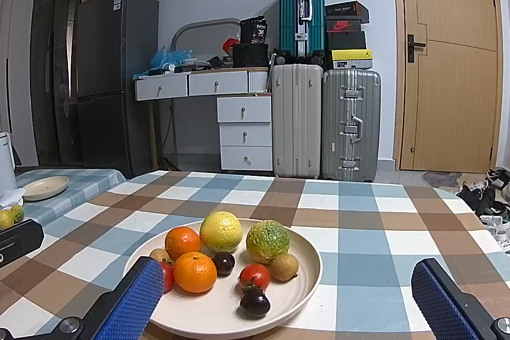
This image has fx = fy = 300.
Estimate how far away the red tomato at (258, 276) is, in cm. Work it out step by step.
Actual span ≈ 2.8 cm
Edge pixels: (240, 274), (270, 278)
Span in pixels = sqrt((270 - 240)^2 + (278 - 274)^2) = 30 px
Depth = focal length * actual span / span in pixels = 300 * 2.8 / 30 = 28.0 cm
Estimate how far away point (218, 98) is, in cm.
186.6
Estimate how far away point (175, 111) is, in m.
2.378
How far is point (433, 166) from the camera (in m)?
2.368
